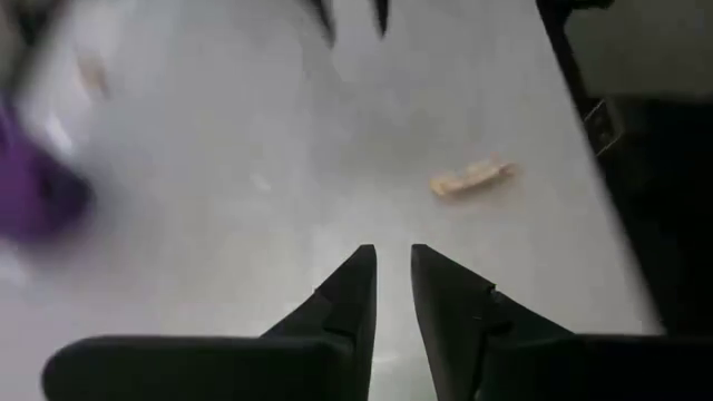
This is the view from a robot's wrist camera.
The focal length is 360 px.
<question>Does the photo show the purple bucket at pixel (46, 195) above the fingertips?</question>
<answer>yes</answer>
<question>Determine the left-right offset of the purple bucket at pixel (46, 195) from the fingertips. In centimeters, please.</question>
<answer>left 33</answer>
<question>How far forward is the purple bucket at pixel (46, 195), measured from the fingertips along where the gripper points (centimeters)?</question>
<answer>25</answer>
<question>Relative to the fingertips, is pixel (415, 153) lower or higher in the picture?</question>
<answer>higher</answer>
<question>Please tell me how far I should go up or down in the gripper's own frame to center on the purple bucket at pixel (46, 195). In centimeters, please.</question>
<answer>down 6</answer>
